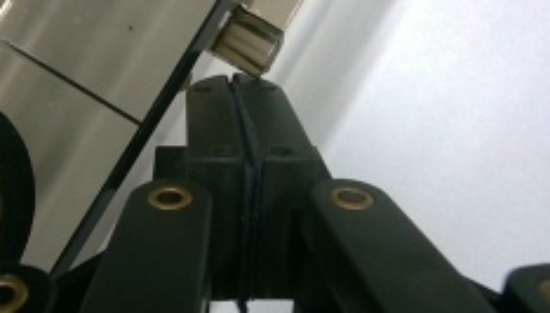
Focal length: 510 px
When you look at this photo, can you tell me which of the two, the spot at pixel (262, 241) or the spot at pixel (490, 137), is positioned farther away from the camera that took it? Reply in plain English. -> Of the spot at pixel (262, 241) and the spot at pixel (490, 137), the more remote from the camera is the spot at pixel (490, 137).
Distance of the spot at pixel (149, 189) from the lens? Reply in plain English. -> The spot at pixel (149, 189) appears at a camera distance of 7.8 cm.
Depth ordering question: the spot at pixel (113, 175) in front of the spot at pixel (224, 264) relative to the camera? -> no
What distance separates the spot at pixel (271, 177) from the camera? Reply in plain English. -> The photo places the spot at pixel (271, 177) at a depth of 8.3 cm.
Estimate how far from the lens the spot at pixel (414, 260) is. Reply in plain English. -> The depth of the spot at pixel (414, 260) is 6.8 cm.
what is distance between the spot at pixel (414, 260) and the spot at pixel (113, 175)
Reply in plain English. -> The segment joining the spot at pixel (414, 260) and the spot at pixel (113, 175) has a length of 9.2 cm.
